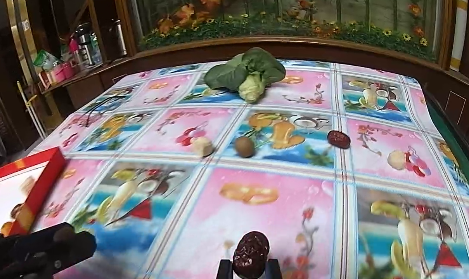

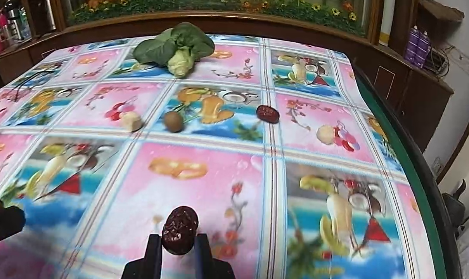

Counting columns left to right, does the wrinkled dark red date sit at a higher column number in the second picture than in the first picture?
no

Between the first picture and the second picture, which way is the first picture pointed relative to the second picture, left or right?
left

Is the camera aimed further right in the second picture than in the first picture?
yes

